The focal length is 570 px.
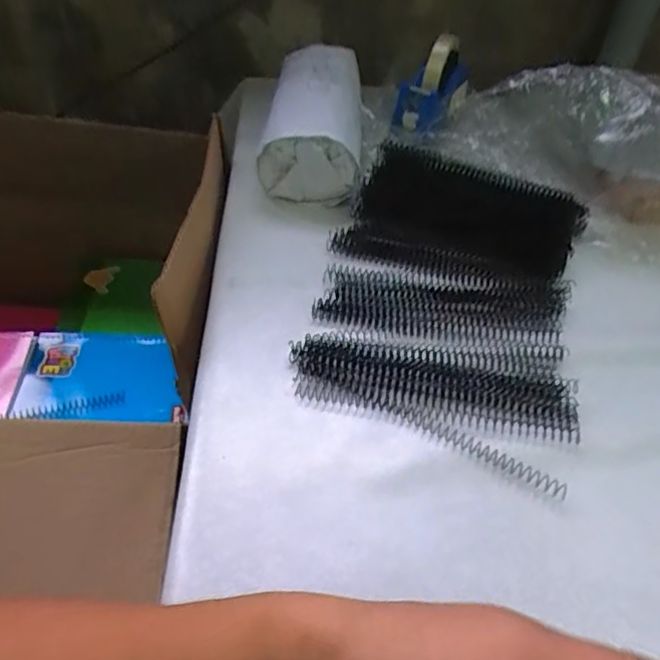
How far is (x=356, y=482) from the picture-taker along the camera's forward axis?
0.402 m

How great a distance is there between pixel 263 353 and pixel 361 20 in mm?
685

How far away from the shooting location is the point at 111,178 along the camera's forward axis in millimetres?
657

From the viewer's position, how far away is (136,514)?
1.777 ft

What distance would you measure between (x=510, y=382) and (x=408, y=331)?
0.314 ft

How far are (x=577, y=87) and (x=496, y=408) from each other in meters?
0.359

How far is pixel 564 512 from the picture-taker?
1.316 ft

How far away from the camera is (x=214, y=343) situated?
47.4 centimetres

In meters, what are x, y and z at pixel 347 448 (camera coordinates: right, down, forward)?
(0.013, 0.088, 0.421)

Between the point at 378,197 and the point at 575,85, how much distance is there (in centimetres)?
22.7

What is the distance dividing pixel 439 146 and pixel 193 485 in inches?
18.59

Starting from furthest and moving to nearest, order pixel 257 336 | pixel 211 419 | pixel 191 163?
pixel 191 163 → pixel 257 336 → pixel 211 419

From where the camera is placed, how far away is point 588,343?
0.508m

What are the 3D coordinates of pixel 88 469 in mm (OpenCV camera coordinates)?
(-227, 132, 537)

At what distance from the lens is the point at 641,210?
0.639 m

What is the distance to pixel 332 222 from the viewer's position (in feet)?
1.975

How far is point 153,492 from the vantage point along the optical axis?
1.773ft

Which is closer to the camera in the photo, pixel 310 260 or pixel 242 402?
pixel 242 402

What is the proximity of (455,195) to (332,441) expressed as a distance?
1.089ft

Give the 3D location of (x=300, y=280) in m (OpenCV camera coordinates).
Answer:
(-0.028, -0.047, 0.543)

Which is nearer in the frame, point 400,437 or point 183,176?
point 400,437

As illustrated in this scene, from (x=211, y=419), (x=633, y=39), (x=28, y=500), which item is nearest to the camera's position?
(x=211, y=419)

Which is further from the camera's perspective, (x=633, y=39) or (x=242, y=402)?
(x=633, y=39)
